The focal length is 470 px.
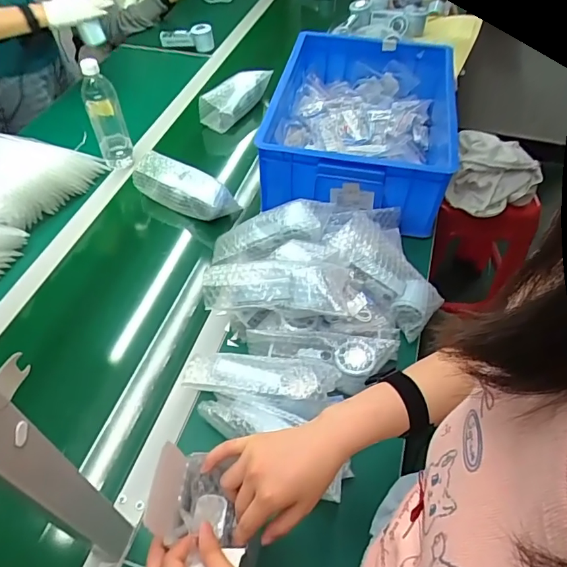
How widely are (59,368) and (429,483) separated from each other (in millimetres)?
1032

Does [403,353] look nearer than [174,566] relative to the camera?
No

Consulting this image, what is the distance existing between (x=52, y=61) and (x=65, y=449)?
3.183 ft

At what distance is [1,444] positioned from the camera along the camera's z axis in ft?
1.05

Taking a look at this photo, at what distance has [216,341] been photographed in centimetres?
80.2

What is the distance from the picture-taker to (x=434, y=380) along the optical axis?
0.47 meters

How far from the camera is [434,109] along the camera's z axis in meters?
1.00

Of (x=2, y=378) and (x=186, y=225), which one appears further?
(x=186, y=225)

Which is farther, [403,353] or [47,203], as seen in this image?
[47,203]

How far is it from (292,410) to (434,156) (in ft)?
1.98

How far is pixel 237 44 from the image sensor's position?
134.3 centimetres

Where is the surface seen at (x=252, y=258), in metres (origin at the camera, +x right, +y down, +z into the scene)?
(-0.052, -0.042, 0.788)

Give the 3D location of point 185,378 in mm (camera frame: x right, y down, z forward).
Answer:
(-130, 126, 629)

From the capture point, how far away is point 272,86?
1.20 metres

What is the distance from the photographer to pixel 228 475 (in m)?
0.44

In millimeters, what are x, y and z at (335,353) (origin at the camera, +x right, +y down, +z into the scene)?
(73, 97, 660)

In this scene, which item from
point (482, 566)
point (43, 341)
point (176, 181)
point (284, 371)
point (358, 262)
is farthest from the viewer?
point (43, 341)

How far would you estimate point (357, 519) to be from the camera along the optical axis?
59.2cm

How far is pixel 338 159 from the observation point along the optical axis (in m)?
0.78

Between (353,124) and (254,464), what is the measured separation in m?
0.73

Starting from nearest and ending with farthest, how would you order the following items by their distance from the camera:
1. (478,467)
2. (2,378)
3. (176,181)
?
(478,467) < (2,378) < (176,181)

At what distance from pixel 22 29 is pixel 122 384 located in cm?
84.8

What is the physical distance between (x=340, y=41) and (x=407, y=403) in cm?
86.4
